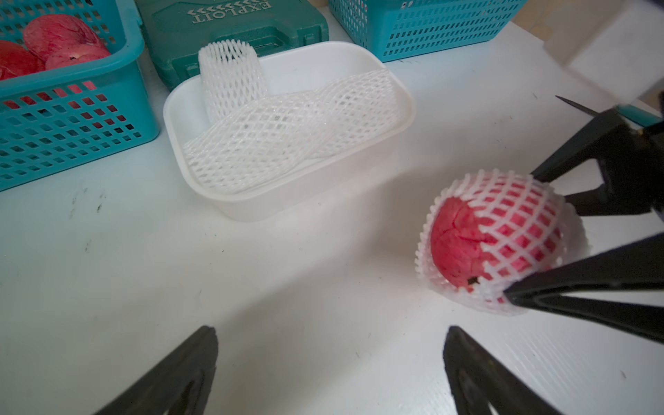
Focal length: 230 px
**Are my finger tips less than 140 millimeters off from the netted apple at [455, 243]?**
yes

